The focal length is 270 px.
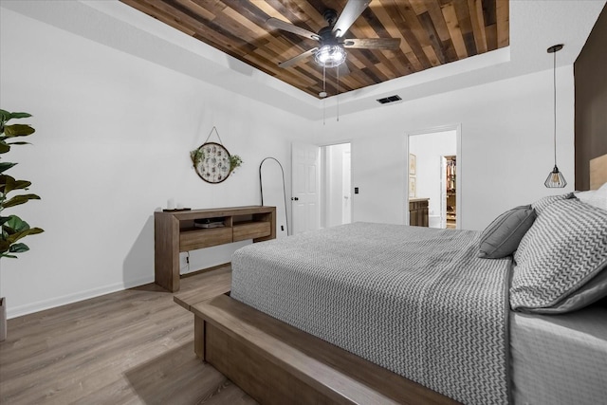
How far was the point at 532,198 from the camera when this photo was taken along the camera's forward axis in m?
3.37

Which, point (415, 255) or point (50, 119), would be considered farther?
point (50, 119)

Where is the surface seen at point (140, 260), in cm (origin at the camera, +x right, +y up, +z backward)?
(-182, -65, -300)

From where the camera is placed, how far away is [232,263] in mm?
1704

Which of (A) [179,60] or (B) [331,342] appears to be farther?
(A) [179,60]

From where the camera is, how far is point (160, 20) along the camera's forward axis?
260cm

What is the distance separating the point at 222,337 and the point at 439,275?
46.7 inches

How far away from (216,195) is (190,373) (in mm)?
2541

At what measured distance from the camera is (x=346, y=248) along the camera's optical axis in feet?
5.67

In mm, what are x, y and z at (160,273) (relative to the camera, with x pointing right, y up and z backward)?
(-1574, -784, -2957)

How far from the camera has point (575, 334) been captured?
0.73m

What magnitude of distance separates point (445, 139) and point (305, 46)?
15.9 ft

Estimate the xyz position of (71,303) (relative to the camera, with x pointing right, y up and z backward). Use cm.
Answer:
(-215, -94, -248)

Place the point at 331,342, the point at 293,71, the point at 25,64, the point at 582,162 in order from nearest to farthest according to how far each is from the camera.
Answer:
1. the point at 331,342
2. the point at 25,64
3. the point at 582,162
4. the point at 293,71

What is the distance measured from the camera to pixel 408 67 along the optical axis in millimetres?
3582

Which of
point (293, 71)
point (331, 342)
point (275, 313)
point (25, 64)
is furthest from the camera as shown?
point (293, 71)

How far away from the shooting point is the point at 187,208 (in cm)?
329

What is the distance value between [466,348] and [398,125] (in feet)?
13.3

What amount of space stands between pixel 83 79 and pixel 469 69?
426 cm

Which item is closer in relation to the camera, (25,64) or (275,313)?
(275,313)

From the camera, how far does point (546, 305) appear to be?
82 centimetres

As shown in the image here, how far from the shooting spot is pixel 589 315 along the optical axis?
0.81 m

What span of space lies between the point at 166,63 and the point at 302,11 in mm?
1690
